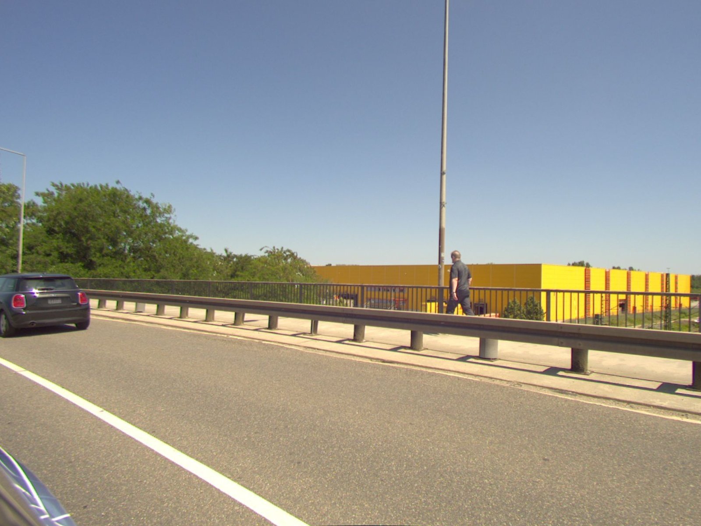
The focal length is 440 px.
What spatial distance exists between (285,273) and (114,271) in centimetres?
2549

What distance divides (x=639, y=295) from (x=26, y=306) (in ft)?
39.7

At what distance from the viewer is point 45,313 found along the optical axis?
379 inches

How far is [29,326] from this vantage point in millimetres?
9468

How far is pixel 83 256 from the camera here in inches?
1437

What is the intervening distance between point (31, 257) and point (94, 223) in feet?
13.9

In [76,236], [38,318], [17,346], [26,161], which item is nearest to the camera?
[17,346]

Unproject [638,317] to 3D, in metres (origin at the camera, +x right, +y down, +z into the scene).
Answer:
(5.08, 0.93, 7.46)

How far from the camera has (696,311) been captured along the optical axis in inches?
277

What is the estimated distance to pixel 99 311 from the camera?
10363 millimetres

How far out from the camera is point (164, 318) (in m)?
12.8

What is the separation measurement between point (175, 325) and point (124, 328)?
1255 millimetres

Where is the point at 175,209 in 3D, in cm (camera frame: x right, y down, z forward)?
(-1456, -431, 3718)

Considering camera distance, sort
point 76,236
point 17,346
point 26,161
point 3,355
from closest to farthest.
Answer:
1. point 3,355
2. point 17,346
3. point 26,161
4. point 76,236

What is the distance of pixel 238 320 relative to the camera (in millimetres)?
12350

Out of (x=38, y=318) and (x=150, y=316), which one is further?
(x=150, y=316)

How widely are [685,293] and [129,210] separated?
34.5 metres

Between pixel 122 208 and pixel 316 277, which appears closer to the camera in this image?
pixel 122 208

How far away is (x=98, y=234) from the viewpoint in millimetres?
31160

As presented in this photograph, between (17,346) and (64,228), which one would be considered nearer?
(17,346)

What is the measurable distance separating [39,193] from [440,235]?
136 ft

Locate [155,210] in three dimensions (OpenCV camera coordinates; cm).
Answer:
(-1543, -407, 3556)

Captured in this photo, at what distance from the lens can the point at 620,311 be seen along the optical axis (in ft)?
25.2
